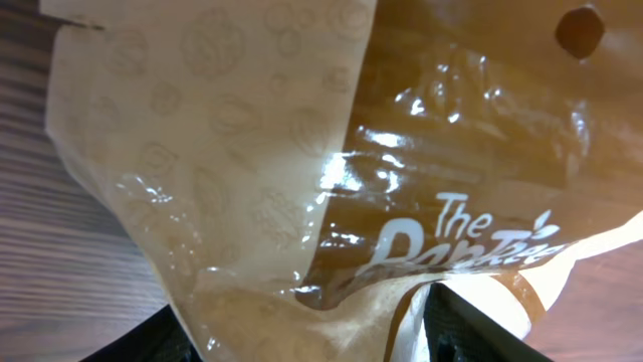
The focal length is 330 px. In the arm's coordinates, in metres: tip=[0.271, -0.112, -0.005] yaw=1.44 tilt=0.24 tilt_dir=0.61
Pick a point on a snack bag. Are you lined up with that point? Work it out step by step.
Snack bag: pixel (237, 122)
Where the gripper would land: (315, 276)
Gap right in the image: about -0.016 m
Gap up in the image: about 0.058 m
Image right, in the arm's axes = (cos(yaw), sin(yaw)) = (cos(1.44), sin(1.44)) = (0.130, 0.991)
Image up, in the arm's axes = (-sin(yaw), cos(yaw)) = (-0.991, 0.130)
Move = gap right * image right + gap up * image up = -0.016 * (0.130, 0.991) + 0.058 * (-0.991, 0.130) = (-0.060, -0.008) m
Target = tip + move = (0.271, -0.112) + (-0.060, -0.008) = (0.211, -0.120) m
Distance to move = sqrt((-0.060)^2 + (-0.008)^2) = 0.061 m
Lined up (within 0.02 m)? 0.061 >= 0.02, so no
